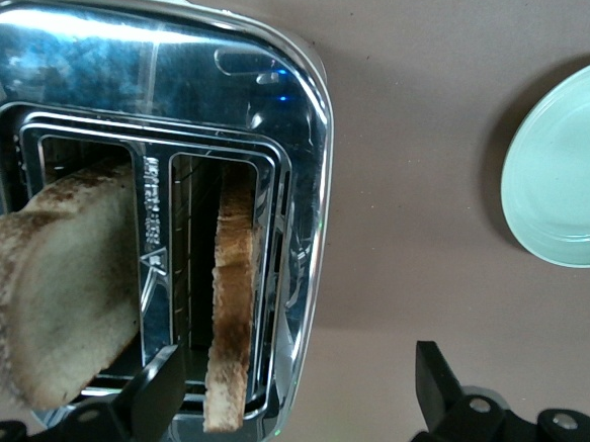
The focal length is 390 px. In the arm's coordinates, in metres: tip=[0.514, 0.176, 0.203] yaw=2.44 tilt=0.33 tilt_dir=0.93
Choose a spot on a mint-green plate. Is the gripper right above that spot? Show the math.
Mint-green plate: at (574, 178)
Where the gripper would land: (304, 299)
Error right in the picture ~ 0.245 m
Error up in the picture ~ -0.006 m (measured in the arm's xy plane; from this camera angle, the point appears above the landing spot)
Picture right, in the arm's axes = (cos(yaw), sin(yaw)) = (cos(2.44), sin(2.44)) = (-0.764, 0.645)
Picture up, in the arm's axes = (-sin(yaw), cos(yaw)) = (-0.645, -0.764)
Move = error right * picture right + error up * picture up = 0.245 * (-0.764, 0.645) + (-0.006) * (-0.645, -0.764) = (-0.183, 0.163) m
Goal = tip + move = (0.514, 0.176) + (-0.183, 0.163) = (0.331, 0.339) m
Distance to move = sqrt((-0.183)**2 + 0.163**2) = 0.245 m
Lined up (within 0.02 m)? 0.245 >= 0.02, so no
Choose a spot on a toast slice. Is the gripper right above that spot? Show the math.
Toast slice: at (68, 249)
Where the gripper would land: (304, 299)
Error right in the picture ~ -0.095 m
Error up in the picture ~ 0.044 m
Picture right, in the arm's axes = (cos(yaw), sin(yaw)) = (cos(2.44), sin(2.44)) = (-0.764, 0.645)
Picture up, in the arm's axes = (-sin(yaw), cos(yaw)) = (-0.645, -0.764)
Move = error right * picture right + error up * picture up = -0.095 * (-0.764, 0.645) + 0.044 * (-0.645, -0.764) = (0.044, -0.095) m
Goal = tip + move = (0.514, 0.176) + (0.044, -0.095) = (0.558, 0.081) m
Distance to move = sqrt(0.044**2 + (-0.095)**2) = 0.105 m
Lined up (within 0.02 m)? 0.105 >= 0.02, so no
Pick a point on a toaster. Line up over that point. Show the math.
Toaster: at (154, 78)
Where the gripper would land: (304, 299)
Error right in the picture ~ -0.052 m
Error up in the picture ~ 0.108 m
Picture right, in the arm's axes = (cos(yaw), sin(yaw)) = (cos(2.44), sin(2.44)) = (-0.764, 0.645)
Picture up, in the arm's axes = (-sin(yaw), cos(yaw)) = (-0.645, -0.764)
Move = error right * picture right + error up * picture up = -0.052 * (-0.764, 0.645) + 0.108 * (-0.645, -0.764) = (-0.030, -0.116) m
Goal = tip + move = (0.514, 0.176) + (-0.030, -0.116) = (0.484, 0.060) m
Distance to move = sqrt((-0.030)**2 + (-0.116)**2) = 0.120 m
Lined up before moving (within 0.02 m)? 0.120 >= 0.02, so no
